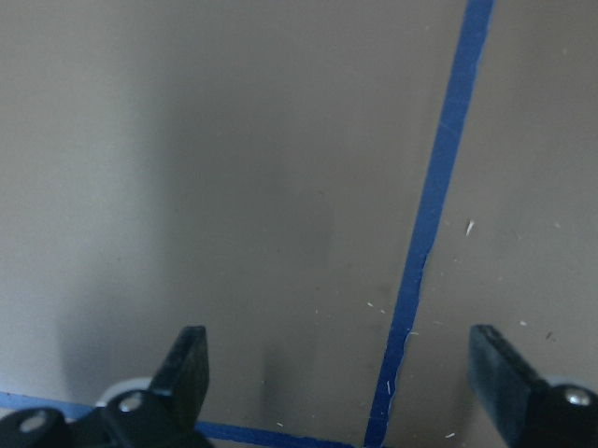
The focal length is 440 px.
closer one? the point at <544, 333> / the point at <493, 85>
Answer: the point at <493, 85>
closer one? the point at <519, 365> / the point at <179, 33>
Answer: the point at <519, 365>
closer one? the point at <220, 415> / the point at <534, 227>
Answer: the point at <534, 227>
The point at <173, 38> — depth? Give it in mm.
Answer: approximately 166mm
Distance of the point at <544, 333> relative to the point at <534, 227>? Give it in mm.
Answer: approximately 52mm
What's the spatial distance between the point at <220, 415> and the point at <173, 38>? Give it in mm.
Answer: approximately 175mm
